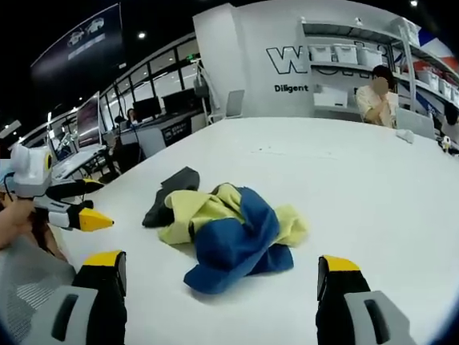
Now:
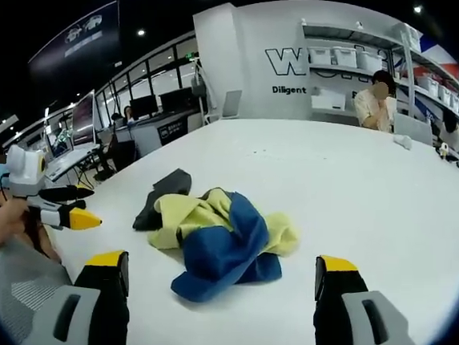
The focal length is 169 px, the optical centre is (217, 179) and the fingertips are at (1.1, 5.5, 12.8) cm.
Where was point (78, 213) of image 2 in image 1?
[88, 214]
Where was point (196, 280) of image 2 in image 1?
[209, 271]
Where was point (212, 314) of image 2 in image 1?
[224, 307]
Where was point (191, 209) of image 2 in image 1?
[202, 203]
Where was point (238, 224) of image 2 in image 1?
[250, 216]
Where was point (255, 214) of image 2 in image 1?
[266, 207]
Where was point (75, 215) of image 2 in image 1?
[85, 216]
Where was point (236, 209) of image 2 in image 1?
[247, 202]
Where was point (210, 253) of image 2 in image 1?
[222, 245]
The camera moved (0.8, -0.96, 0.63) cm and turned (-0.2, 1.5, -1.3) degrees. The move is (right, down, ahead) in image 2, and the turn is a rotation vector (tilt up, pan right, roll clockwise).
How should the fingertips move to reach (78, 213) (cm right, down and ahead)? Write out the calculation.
Same point in image 1: (88, 214)
Lens distortion: too large to triangulate
Depth ≈ 16.9 cm
Right of the camera ≈ -18.8 cm
Down from the camera ≈ 4.6 cm
Offset = (right, down, depth) - fingertips = (-18.8, 4.6, 16.9) - (1.1, 5.5, 12.8) = (-19.9, -0.9, 4.1) cm
Between the fingers? no
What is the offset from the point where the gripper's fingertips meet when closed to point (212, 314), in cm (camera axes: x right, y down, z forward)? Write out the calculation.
Same point in image 1: (224, 307)
Lens distortion: too large to triangulate
Depth ≈ 15.2 cm
Right of the camera ≈ -0.6 cm
Down from the camera ≈ 15.8 cm
Offset = (right, down, depth) - fingertips = (-0.6, 15.8, 15.2) - (1.1, 5.5, 12.8) = (-1.7, 10.3, 2.4) cm
Between the fingers? no
